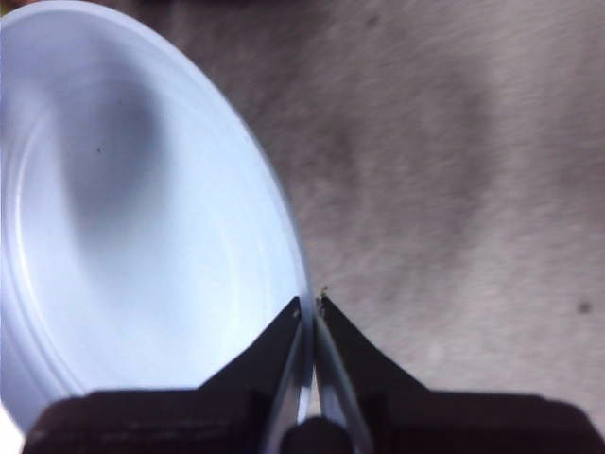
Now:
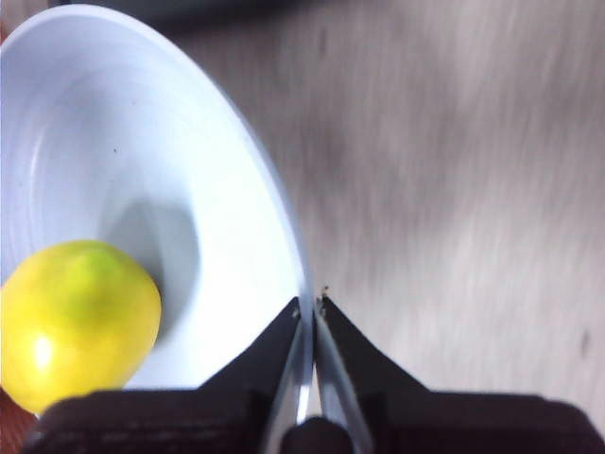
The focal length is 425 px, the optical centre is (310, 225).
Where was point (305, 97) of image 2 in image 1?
[358, 43]
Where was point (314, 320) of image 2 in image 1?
on the gripper
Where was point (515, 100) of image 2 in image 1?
[559, 64]
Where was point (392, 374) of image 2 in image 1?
on the gripper
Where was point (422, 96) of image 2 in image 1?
[471, 52]
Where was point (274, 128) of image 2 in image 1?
[322, 70]
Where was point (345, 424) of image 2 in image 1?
on the gripper
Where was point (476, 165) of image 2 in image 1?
[513, 121]
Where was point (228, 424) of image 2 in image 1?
on the gripper
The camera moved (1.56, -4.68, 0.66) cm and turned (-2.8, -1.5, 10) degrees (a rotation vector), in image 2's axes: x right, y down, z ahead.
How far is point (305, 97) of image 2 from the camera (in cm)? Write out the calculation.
Match in image 1: (358, 43)
Lens distortion: small
Without the rotation = (358, 43) rotated by (2.8, 1.5, -10) degrees = (335, 11)
Parallax in y = 11 - 97 = -86 px
Pixels from centre = 11 - 225 = -214 px
Depth = (focal length * move down - pixels from centre * move ahead) / parallax = (425 * (-4.68) - (-214) * 0.66) / (-86) = (-1989 - (-141.24)) / (-86) = -1847.76 / (-86) = 21.5 cm
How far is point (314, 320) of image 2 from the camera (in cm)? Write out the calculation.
Match in image 1: it moves with the camera, so can't triangulate
Depth by eye ≈ 11.7 cm
